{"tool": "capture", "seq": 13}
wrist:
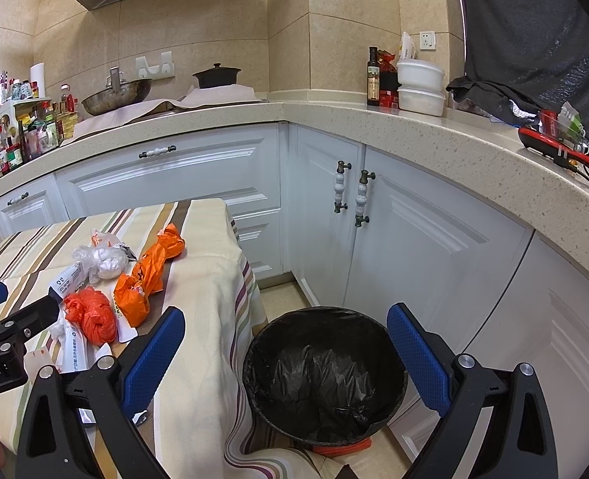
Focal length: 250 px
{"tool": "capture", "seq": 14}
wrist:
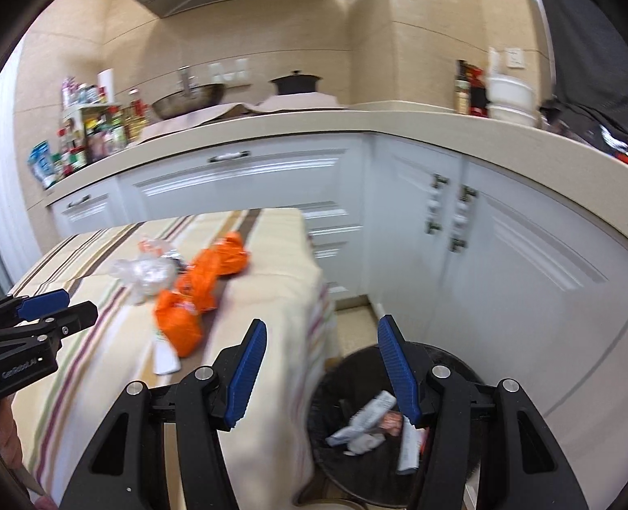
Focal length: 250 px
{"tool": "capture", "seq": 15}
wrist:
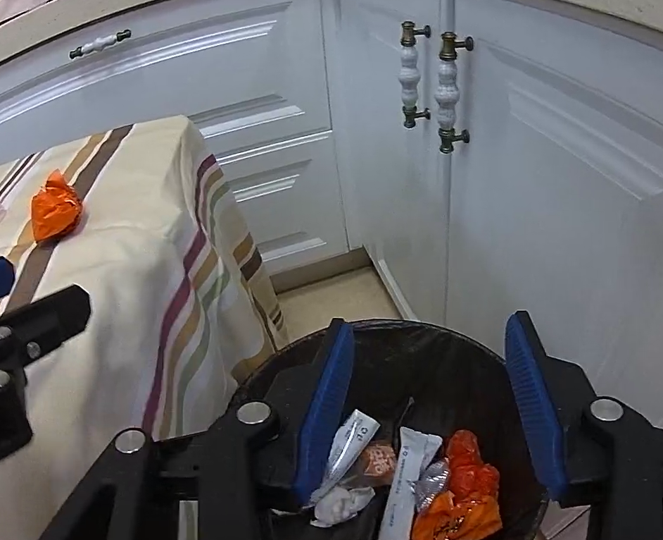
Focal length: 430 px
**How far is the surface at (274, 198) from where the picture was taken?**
88.6 cm

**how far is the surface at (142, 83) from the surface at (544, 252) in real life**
67.6 cm

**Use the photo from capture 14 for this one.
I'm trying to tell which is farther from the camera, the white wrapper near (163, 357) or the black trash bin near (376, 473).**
the black trash bin

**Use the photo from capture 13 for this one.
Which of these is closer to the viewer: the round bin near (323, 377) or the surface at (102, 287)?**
the surface at (102, 287)

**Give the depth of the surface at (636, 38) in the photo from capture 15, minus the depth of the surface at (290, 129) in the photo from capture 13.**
-59.8 cm

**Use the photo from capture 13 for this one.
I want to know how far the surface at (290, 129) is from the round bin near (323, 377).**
70.5 cm

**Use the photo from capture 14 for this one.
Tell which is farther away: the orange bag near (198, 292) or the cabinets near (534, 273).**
the cabinets

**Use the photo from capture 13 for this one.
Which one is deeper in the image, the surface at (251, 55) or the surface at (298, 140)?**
the surface at (251, 55)

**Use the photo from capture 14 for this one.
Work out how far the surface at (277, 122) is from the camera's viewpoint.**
60.2 cm

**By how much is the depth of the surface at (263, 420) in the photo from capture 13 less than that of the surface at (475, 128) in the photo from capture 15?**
8.5 cm

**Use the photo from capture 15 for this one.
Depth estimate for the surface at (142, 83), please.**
65.1 cm

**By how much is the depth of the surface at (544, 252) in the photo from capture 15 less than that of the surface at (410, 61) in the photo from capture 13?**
28.9 cm

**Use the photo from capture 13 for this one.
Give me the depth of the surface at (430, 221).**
34.2 cm

